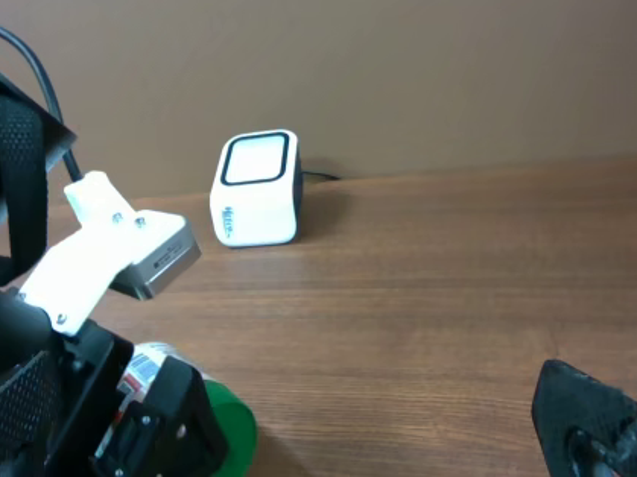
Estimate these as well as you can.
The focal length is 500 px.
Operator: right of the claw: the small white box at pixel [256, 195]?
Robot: No.
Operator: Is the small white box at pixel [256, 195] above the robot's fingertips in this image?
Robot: Yes.
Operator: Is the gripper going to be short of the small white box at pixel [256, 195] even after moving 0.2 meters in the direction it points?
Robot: Yes.
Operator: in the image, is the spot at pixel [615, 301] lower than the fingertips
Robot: No.
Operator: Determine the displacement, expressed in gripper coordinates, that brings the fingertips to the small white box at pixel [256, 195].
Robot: 0.044 meters left, then 0.130 meters down, then 0.385 meters forward.
